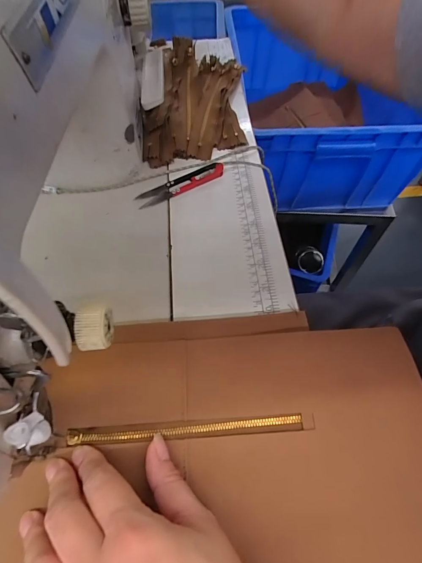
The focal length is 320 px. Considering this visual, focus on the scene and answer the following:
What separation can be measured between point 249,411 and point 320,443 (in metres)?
0.053

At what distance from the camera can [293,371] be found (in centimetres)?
24.6

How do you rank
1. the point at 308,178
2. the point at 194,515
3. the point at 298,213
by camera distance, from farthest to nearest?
the point at 298,213 → the point at 308,178 → the point at 194,515

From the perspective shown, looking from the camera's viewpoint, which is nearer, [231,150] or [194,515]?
[194,515]

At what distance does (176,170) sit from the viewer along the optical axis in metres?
0.376

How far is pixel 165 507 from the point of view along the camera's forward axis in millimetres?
192

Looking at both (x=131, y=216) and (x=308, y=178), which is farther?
(x=308, y=178)

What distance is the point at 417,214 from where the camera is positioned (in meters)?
1.221

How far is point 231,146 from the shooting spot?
1.291 feet

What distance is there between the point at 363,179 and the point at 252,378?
1.724ft

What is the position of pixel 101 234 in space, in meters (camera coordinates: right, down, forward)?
(-0.112, -0.048, 0.328)

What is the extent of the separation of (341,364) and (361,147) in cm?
45.3

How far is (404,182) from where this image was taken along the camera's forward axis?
63.9 centimetres

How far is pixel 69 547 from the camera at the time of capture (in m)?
0.160

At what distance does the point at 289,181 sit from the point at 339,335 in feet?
1.389

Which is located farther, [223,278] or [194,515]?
[223,278]

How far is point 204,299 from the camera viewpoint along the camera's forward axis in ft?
0.956

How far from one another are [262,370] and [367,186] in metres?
0.533

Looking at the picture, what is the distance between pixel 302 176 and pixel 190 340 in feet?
1.500

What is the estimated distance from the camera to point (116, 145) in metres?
0.326

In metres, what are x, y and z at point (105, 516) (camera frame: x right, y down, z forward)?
(-0.054, 0.121, 0.165)

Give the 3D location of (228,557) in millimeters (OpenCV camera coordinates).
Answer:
(9, 144, 168)

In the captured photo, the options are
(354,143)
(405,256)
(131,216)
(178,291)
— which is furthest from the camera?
(405,256)
